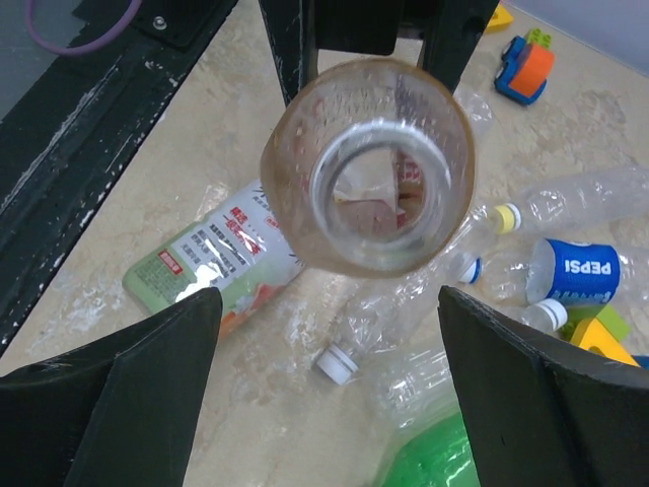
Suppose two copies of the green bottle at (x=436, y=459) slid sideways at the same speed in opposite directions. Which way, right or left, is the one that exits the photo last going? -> left
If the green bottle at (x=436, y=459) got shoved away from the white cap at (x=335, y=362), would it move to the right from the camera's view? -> yes
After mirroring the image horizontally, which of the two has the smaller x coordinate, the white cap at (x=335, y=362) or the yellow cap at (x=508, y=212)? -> the yellow cap
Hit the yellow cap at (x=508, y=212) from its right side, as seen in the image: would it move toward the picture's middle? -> yes
